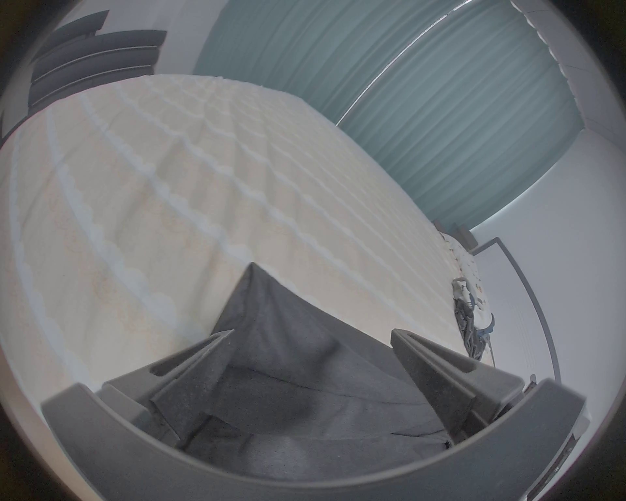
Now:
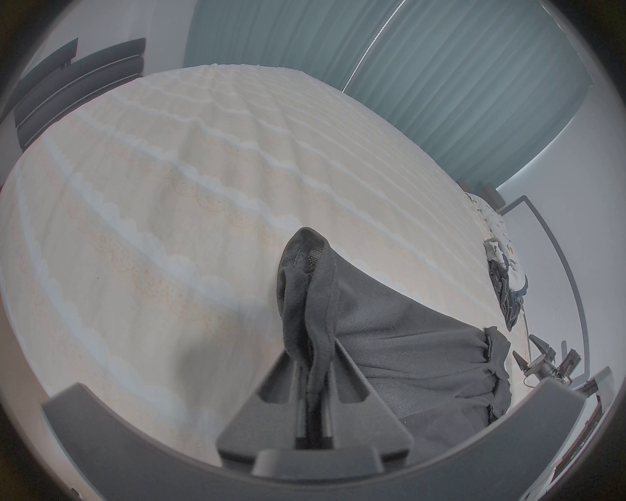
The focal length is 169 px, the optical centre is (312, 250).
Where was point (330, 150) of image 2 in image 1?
[304, 183]
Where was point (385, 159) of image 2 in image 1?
[361, 197]
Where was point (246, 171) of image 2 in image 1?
[214, 195]
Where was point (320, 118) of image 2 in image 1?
[304, 150]
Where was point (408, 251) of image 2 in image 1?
[365, 290]
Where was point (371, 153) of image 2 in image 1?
[347, 189]
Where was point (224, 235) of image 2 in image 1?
[179, 256]
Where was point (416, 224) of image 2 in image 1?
[379, 263]
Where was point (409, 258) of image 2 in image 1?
[365, 297]
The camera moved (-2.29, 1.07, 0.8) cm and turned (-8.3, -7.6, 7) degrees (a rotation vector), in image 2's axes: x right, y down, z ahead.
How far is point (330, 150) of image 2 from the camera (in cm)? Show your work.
Match in image 1: (304, 183)
Lens distortion: too large to triangulate
Depth ≈ 25.4 cm
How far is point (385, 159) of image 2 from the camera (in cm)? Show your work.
Match in image 1: (361, 197)
Lens distortion: too large to triangulate
Depth ≈ 36.6 cm
